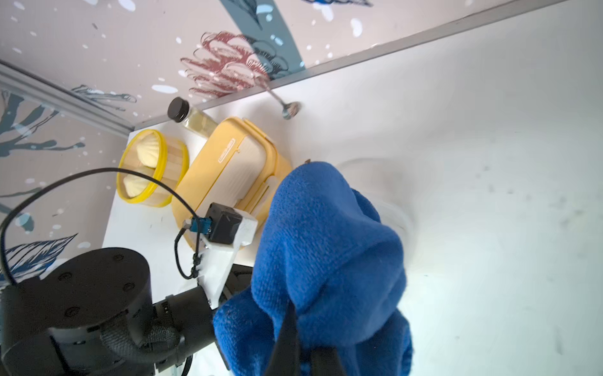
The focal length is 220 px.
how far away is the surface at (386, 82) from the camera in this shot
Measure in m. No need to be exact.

Approximately 0.35m

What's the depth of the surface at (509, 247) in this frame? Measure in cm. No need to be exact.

Approximately 24cm

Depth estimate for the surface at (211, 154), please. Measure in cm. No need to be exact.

Approximately 35cm

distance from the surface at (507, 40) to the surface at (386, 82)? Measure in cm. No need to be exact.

Approximately 15cm

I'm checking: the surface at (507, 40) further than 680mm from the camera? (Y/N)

N

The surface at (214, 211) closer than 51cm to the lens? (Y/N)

Y

